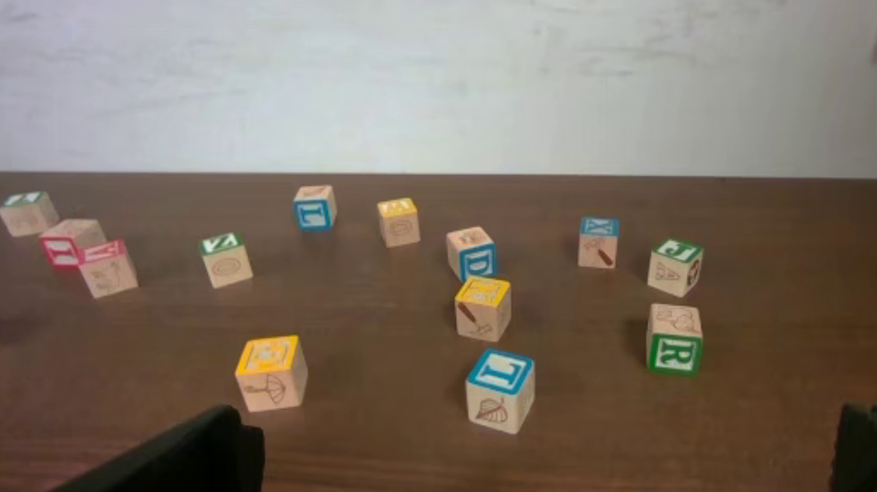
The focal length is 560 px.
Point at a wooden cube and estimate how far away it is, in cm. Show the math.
Position in the image: (270, 374)
Opposite edges: (267, 338), (276, 409)
Size in the image = sqrt((276 - 267)^2 + (409 - 338)^2) = 72 px
Actual size: about 4.2 cm
Depth = focal length * actual size / size in the image = 560 * 4.2 / 72 = 32.7 cm
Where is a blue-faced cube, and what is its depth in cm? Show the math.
Position in the image: (315, 204)
Opposite edges: (315, 187), (315, 229)
Size in the image = 229 - 187 = 42 px
Actual size: about 4.0 cm
Depth = focal length * actual size / size in the image = 560 * 4.0 / 42 = 53.3 cm
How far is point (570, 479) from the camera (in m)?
0.286
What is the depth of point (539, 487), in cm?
28.2
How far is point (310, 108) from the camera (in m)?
0.607
